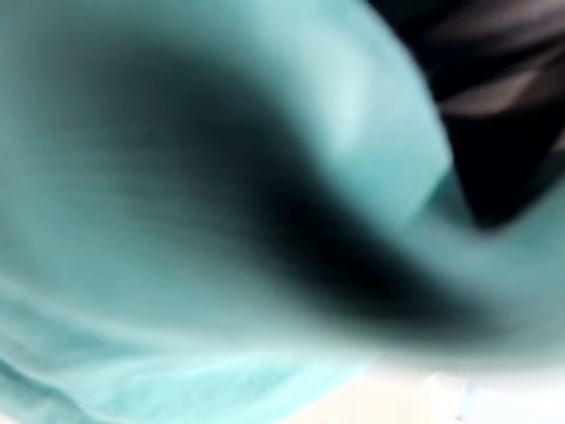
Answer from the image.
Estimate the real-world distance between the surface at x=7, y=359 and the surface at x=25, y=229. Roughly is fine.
I get 0.05 m.

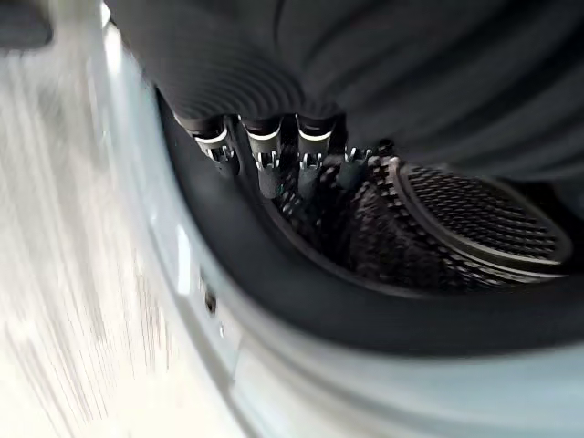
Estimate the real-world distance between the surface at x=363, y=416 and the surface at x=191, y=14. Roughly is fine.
I get 0.12 m.

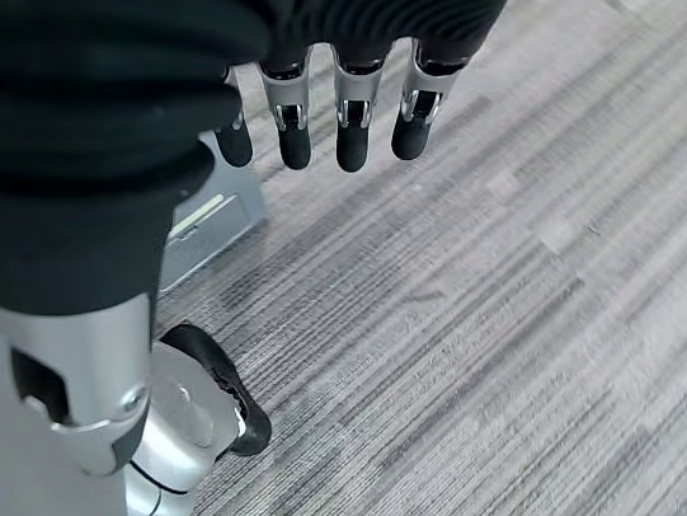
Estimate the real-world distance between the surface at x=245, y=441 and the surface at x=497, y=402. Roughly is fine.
I get 0.34 m.

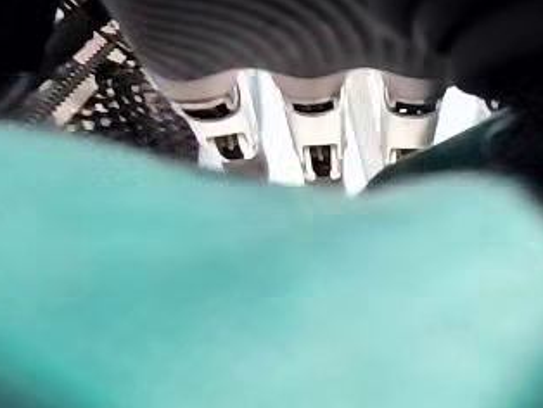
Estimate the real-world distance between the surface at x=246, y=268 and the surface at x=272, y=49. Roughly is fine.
I get 0.03 m.

